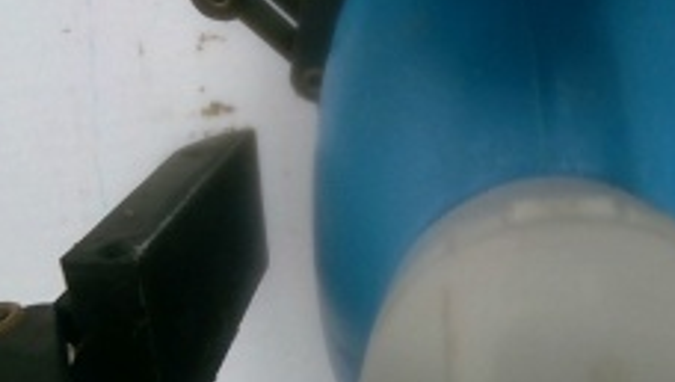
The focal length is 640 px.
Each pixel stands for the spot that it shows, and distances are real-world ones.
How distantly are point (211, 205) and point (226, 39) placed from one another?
0.216 meters

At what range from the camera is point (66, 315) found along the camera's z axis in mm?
92

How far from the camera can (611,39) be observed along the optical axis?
0.076m

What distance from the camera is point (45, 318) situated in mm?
88

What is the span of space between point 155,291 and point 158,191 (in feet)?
0.063

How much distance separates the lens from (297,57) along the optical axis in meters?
0.096

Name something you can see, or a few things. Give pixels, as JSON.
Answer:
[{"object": "blue bottle", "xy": [528, 131]}, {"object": "white cap", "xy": [572, 365]}]

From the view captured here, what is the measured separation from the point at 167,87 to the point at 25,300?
13.2cm

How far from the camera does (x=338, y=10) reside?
0.089 m

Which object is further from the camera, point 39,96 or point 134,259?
point 39,96

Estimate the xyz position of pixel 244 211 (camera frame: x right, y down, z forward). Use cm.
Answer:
(-1.6, 0.4, 12.1)

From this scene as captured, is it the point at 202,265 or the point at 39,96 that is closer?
the point at 202,265

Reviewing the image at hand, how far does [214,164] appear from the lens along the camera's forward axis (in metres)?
0.111

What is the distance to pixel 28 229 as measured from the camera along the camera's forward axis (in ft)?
1.137

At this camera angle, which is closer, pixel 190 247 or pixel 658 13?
pixel 658 13

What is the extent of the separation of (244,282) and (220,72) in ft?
0.678

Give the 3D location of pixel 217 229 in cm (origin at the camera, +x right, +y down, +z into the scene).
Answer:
(-1.9, 0.6, 11.1)

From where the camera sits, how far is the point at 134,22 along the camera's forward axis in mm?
319
